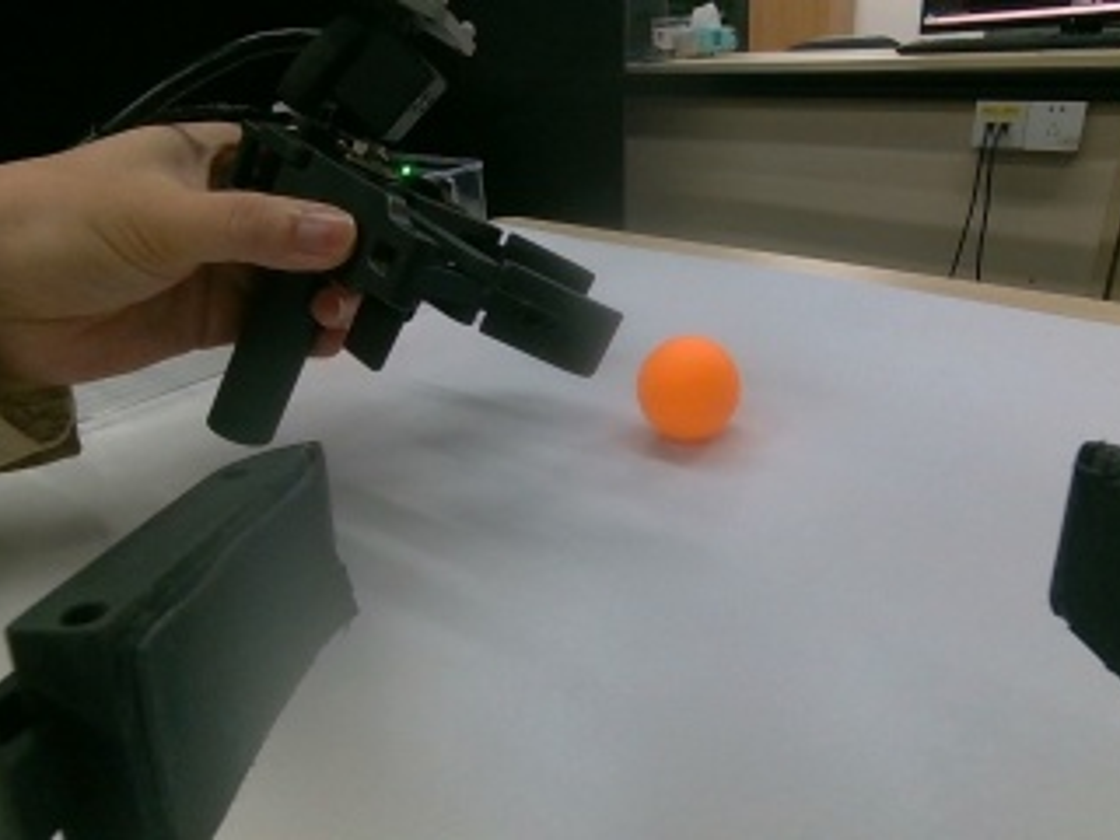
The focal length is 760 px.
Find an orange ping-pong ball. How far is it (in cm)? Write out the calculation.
Position in the image: (687, 372)
Edges: (689, 337), (689, 442)
Size in the image = 442 - 337 = 105 px
Real size ≈ 3.9 cm
Depth = focal length × real size / size in the image = 760 × 3.9 / 105 = 28.2 cm
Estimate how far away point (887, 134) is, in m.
1.466
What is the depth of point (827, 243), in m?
1.631
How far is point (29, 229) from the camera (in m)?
0.212
